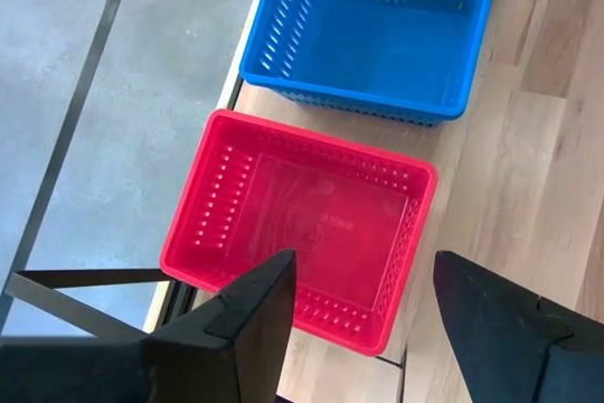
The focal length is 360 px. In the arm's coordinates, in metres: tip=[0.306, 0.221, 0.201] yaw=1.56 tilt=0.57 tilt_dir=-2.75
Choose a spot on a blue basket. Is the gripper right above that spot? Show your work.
Blue basket: at (375, 57)
Where the gripper would land: (402, 268)
Offset right in the image ≈ -0.026 m
Offset up in the image ≈ 0.188 m
Image right, in the arm's axes = (cos(yaw), sin(yaw)) = (cos(1.56), sin(1.56)) = (0.011, 1.000)
Image up, in the arm's axes = (-sin(yaw), cos(yaw)) = (-1.000, 0.011)
Move = offset right · image right + offset up · image up = -0.026 · (0.011, 1.000) + 0.188 · (-1.000, 0.011) = (-0.188, -0.024) m
Target = tip + move = (0.306, 0.221) + (-0.188, -0.024) = (0.118, 0.197) m
Length of the move = √((-0.188)² + (-0.024)²) = 0.190 m
Lined up (within 0.02 m)? 0.190 ≥ 0.02, so no
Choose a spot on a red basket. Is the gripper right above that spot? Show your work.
Red basket: at (308, 191)
Where the gripper would land: (402, 268)
Offset right in the image ≈ -0.084 m
Offset up in the image ≈ 0.064 m
Image right, in the arm's axes = (cos(yaw), sin(yaw)) = (cos(1.56), sin(1.56)) = (0.011, 1.000)
Image up, in the arm's axes = (-sin(yaw), cos(yaw)) = (-1.000, 0.011)
Move = offset right · image right + offset up · image up = -0.084 · (0.011, 1.000) + 0.064 · (-1.000, 0.011) = (-0.065, -0.083) m
Target = tip + move = (0.306, 0.221) + (-0.065, -0.083) = (0.241, 0.138) m
Length of the move = √((-0.065)² + (-0.083)²) = 0.105 m
Lined up (within 0.02 m)? 0.105 ≥ 0.02, so no
